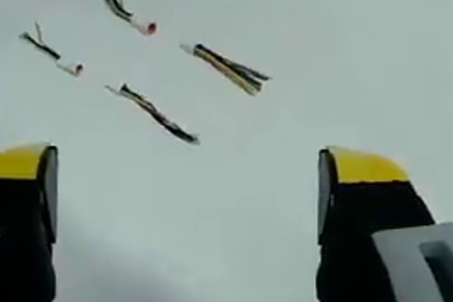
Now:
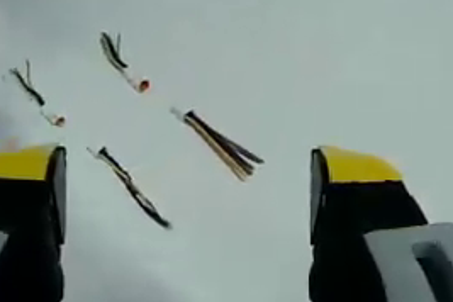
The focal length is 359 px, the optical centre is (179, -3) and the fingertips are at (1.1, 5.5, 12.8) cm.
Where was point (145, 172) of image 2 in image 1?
[164, 99]
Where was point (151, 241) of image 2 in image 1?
[173, 166]
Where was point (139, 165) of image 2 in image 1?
[159, 94]
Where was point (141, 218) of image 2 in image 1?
[167, 138]
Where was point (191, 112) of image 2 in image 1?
[200, 45]
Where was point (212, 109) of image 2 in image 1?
[216, 41]
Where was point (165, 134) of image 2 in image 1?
[177, 66]
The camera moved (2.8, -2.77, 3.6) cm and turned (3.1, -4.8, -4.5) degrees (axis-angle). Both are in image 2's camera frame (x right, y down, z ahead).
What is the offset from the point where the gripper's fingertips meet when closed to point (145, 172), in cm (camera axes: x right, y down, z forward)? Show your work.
Same point in image 1: (164, 99)
Lens distortion: too large to triangulate
Depth ≈ 22.3 cm
Right of the camera ≈ -2.3 cm
Down from the camera ≈ 11.9 cm
From the fingertips = (right, down, depth) - fingertips = (-2.3, 11.9, 22.3) - (1.1, 5.5, 12.8) = (-3.4, 6.4, 9.5) cm
Between the fingers? no
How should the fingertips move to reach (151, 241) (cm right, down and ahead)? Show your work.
Same point in image 1: (173, 166)
Lens distortion: too large to triangulate
Depth ≈ 17.7 cm
Right of the camera ≈ -1.6 cm
Down from the camera ≈ 14.5 cm
From the fingertips = (right, down, depth) - fingertips = (-1.6, 14.5, 17.7) - (1.1, 5.5, 12.8) = (-2.7, 9.0, 4.9) cm
Between the fingers? no
